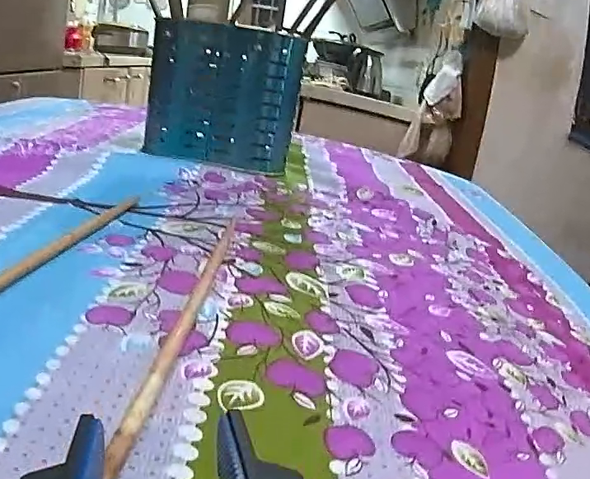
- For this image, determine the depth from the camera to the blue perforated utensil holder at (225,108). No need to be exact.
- Approximately 19 in.
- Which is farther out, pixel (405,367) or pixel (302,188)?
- I think pixel (302,188).
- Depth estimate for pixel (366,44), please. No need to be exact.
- Depth: 119 in.
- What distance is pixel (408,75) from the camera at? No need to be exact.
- Approximately 94 in.
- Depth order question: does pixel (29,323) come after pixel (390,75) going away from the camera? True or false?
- False.
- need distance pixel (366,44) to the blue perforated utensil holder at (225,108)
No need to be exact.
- I get 111 in.
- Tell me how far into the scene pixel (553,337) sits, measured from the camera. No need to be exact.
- It's roughly 12 in from the lens.
